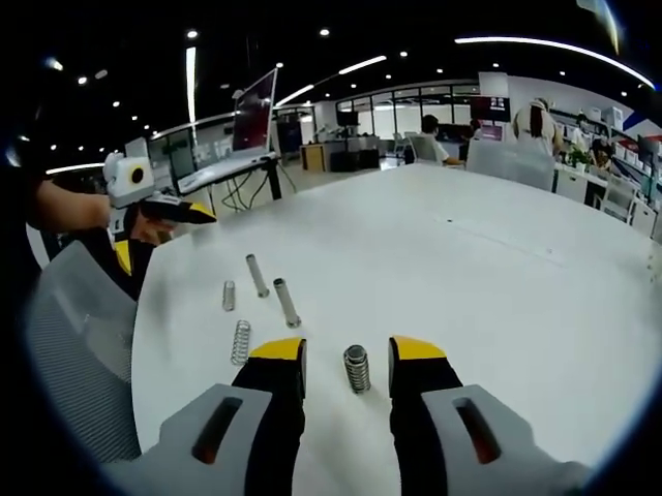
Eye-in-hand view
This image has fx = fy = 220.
Query: Distance of the spot at (425, 159) from the lens?
Result: roughly 2.25m
Query: Given the spot at (306, 134) and the sprung pin at (357, 368), return the one closer to the camera.
Result: the sprung pin at (357, 368)
Query: Depth reading at the spot at (216, 156)?
Result: roughly 4.49m
